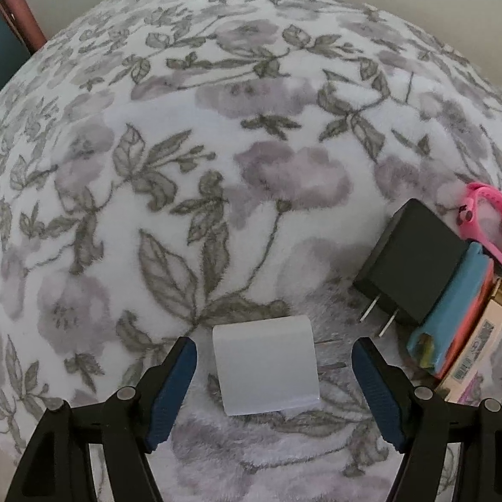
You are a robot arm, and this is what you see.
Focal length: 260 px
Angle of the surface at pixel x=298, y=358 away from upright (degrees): 88
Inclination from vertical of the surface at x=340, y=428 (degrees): 90
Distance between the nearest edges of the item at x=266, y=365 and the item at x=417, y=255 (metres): 0.03
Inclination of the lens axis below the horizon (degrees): 76
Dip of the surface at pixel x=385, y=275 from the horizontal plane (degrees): 5
